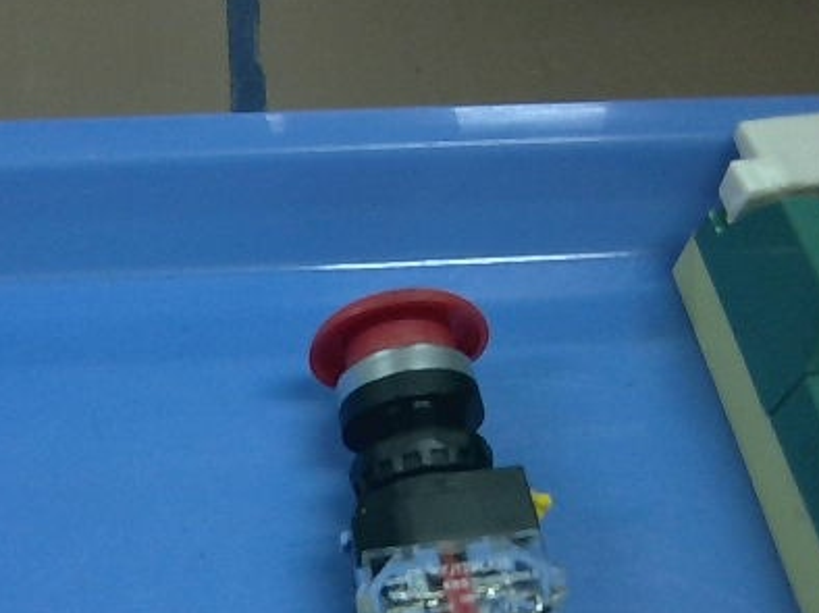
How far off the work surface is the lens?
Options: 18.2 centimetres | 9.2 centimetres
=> 18.2 centimetres
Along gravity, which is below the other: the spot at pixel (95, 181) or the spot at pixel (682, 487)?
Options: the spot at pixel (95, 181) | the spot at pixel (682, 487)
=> the spot at pixel (682, 487)
